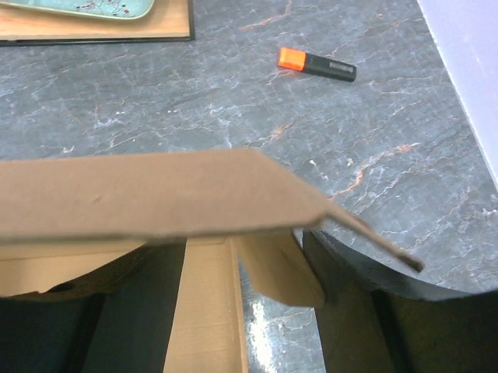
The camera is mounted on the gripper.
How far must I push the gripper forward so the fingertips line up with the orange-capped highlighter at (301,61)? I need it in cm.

about 30.1 centimeters

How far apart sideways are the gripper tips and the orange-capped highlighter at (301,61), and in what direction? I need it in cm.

7.5 centimeters to the right

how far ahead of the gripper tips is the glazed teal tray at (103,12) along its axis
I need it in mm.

about 331 millimeters

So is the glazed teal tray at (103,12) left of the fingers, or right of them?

left

